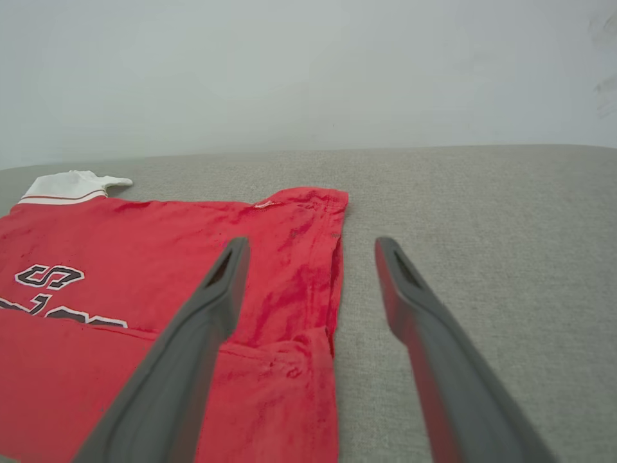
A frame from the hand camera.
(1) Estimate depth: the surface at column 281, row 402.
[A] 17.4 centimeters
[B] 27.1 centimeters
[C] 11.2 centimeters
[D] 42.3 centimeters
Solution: A
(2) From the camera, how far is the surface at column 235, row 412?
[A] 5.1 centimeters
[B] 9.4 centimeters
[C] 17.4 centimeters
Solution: C
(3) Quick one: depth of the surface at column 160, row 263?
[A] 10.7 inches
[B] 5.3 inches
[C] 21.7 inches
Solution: A
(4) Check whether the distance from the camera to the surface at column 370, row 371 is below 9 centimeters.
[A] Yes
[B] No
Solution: B
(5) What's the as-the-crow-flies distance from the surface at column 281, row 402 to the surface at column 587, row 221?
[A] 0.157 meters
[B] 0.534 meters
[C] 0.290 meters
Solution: C
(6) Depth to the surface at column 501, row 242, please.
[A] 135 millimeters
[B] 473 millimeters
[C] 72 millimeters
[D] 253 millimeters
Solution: D
